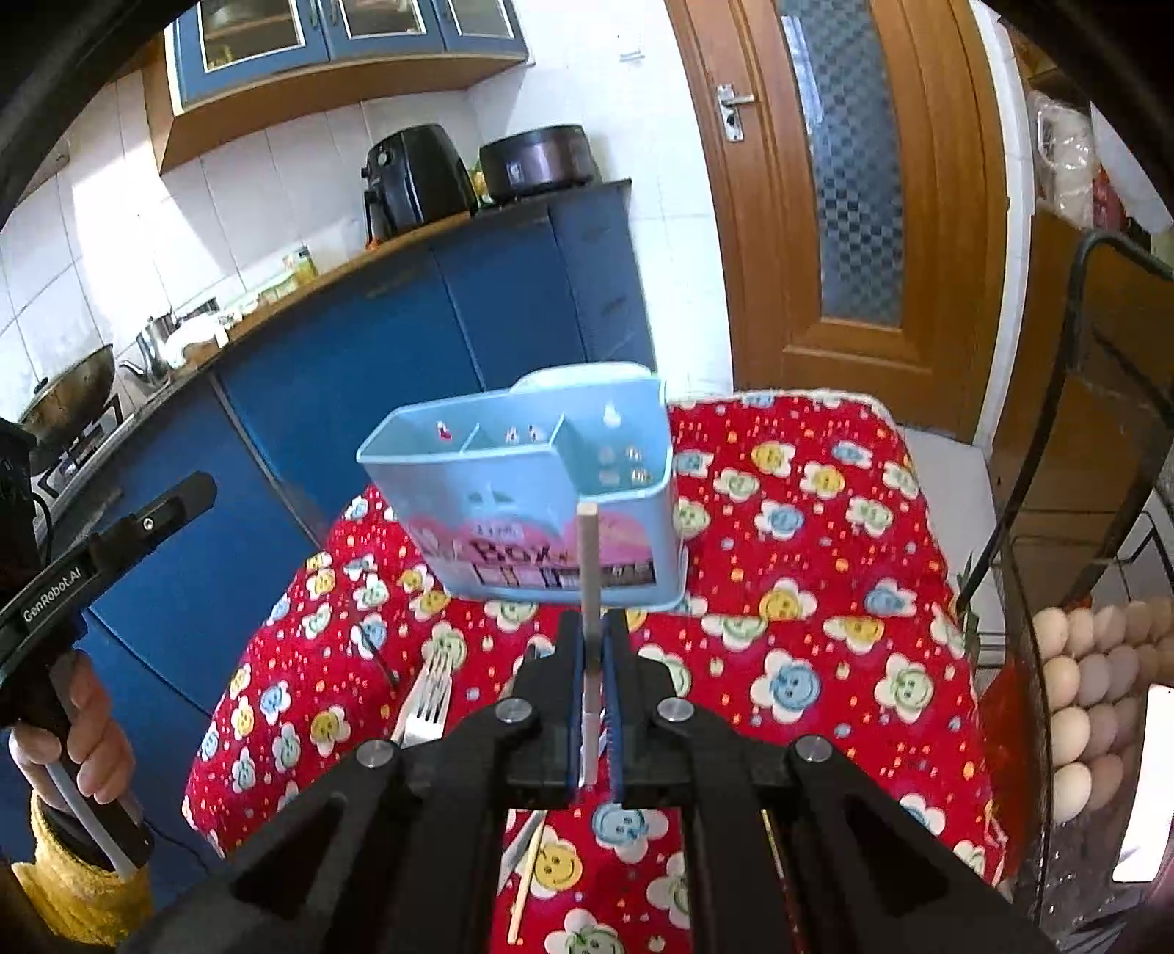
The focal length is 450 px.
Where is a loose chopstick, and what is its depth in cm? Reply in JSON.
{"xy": [529, 873], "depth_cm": 17.6}
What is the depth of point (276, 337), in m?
0.52
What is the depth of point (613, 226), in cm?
115.7
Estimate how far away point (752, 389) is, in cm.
140.3
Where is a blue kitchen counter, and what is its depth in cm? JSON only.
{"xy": [412, 330], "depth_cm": 73.0}
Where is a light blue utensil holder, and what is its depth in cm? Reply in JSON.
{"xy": [529, 500], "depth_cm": 23.9}
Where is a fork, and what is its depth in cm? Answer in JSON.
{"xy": [434, 696], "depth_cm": 27.0}
